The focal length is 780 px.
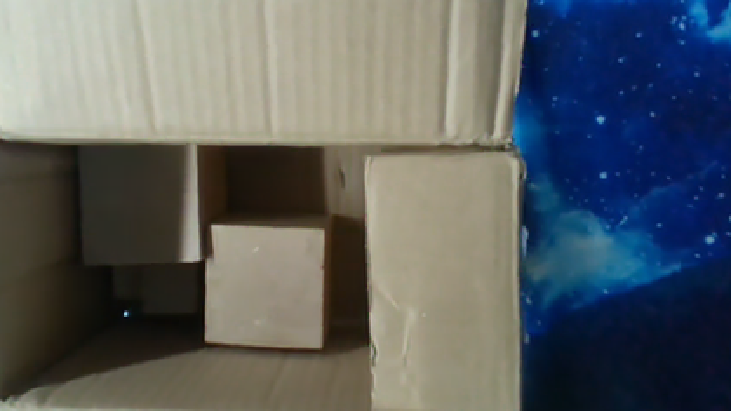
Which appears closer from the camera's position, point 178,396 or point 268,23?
point 268,23

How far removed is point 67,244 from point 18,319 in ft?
0.166

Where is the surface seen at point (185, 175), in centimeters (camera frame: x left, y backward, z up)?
(8.4, -36.5, 1.4)

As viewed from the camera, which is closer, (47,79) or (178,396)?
(47,79)

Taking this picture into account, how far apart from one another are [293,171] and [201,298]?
8.6cm

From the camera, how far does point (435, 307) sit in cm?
29.6

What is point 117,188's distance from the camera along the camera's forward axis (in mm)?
366

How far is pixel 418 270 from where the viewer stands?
11.63 inches

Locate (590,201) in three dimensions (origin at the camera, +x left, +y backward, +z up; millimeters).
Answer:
(-119, -425, 2)

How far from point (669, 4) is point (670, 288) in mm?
147

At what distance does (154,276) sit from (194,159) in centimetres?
7.5

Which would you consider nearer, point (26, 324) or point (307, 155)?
point (26, 324)

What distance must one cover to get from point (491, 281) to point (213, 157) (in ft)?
0.547

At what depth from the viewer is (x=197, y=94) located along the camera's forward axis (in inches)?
11.11

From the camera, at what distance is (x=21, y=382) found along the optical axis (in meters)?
0.323

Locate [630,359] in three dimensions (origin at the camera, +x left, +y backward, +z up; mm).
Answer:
(-143, -432, -83)

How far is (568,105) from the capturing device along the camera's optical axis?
42.1 centimetres

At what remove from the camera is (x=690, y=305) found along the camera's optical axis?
428mm

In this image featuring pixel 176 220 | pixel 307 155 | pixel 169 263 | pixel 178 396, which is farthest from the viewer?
pixel 307 155

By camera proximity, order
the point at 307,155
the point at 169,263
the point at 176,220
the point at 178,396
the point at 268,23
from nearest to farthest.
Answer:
the point at 268,23 → the point at 178,396 → the point at 176,220 → the point at 169,263 → the point at 307,155

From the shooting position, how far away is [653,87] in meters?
0.419

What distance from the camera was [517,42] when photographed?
0.272m

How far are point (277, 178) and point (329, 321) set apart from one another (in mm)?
83
